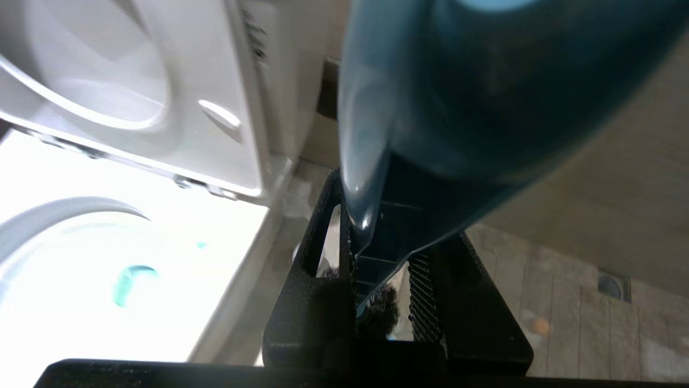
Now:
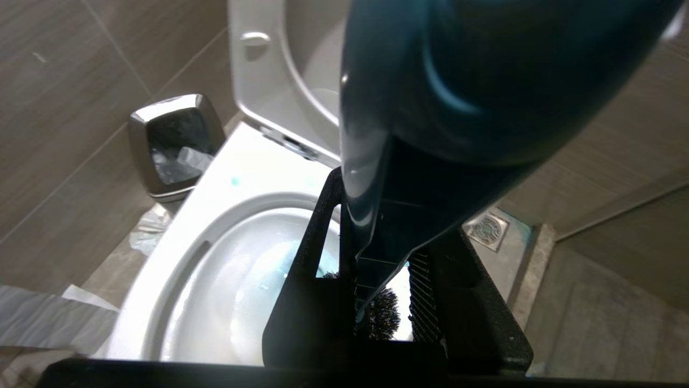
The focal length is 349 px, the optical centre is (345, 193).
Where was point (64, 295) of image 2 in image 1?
out of view
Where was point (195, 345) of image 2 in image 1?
out of view
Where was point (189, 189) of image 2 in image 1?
out of view
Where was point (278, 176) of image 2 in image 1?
[60, 182]
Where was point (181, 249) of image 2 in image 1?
out of view
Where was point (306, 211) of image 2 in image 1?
[111, 215]
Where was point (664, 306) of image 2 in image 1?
[525, 244]
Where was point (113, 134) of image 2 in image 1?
out of view
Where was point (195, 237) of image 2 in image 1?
out of view
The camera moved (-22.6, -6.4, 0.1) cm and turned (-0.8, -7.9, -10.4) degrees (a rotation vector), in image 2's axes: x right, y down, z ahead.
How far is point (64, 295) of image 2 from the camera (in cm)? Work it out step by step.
Same point in image 1: out of view, so can't triangulate
Estimated depth: about 82.3 cm
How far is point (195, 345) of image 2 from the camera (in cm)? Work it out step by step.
Same point in image 1: out of view, so can't triangulate
Estimated depth: about 53.9 cm
